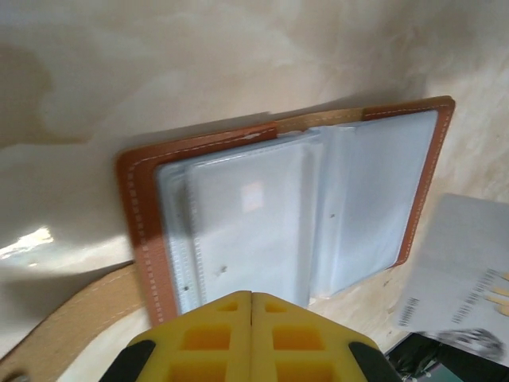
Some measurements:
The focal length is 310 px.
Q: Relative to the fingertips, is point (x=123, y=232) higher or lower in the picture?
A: higher
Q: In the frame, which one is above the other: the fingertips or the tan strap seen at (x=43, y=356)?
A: the fingertips
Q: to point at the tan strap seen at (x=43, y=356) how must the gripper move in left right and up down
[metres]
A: 0.059 m to the left, 0.008 m down
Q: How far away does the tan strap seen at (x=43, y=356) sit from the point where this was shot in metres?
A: approximately 0.088 m
